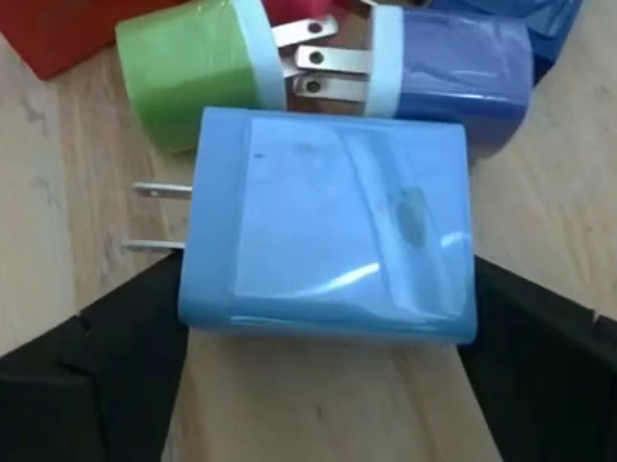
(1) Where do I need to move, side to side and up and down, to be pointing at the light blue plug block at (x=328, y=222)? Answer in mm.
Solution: Right: 0 millimeters, up: 18 millimeters.
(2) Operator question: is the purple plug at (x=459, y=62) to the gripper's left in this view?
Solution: No.
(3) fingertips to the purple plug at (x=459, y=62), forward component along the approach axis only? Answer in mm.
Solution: About 10 millimeters.
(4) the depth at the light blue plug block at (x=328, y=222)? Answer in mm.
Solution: About 91 millimeters.
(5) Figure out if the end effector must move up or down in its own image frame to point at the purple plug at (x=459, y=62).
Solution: Up.
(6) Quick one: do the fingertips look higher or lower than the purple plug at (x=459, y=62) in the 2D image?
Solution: Lower.
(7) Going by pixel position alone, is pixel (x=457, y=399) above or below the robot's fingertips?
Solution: Below.
